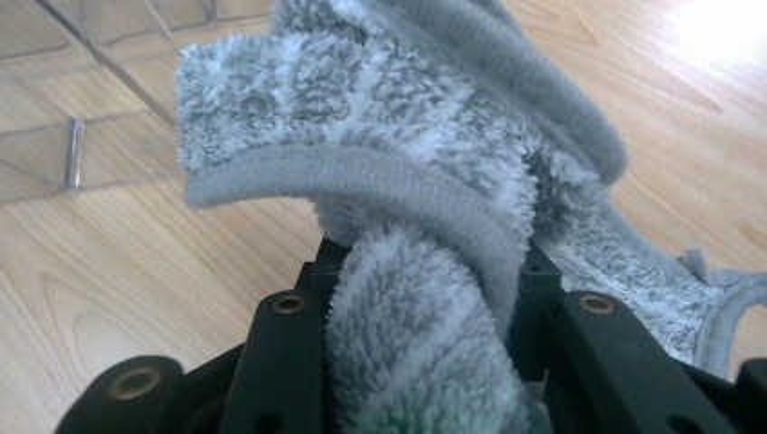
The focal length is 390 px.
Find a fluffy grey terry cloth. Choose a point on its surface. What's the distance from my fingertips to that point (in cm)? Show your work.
Where the fingertips would meet: at (413, 239), depth ≈ 11.2 cm
Fluffy grey terry cloth: at (389, 111), depth ≈ 7.0 cm
Ahead = object depth - fingertip depth = 7.0 - 11.2 = -4.2 cm
Right of the fingertips ≈ -0.8 cm
Down from the fingertips ≈ -2.5 cm
Straight-line distance = √(ahead² + right² + down²) = √((-4.2)² + (-0.8)² + (-2.5)²) = 5.0 cm
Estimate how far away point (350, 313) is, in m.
0.068
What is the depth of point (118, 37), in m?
0.236
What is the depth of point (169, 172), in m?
0.205
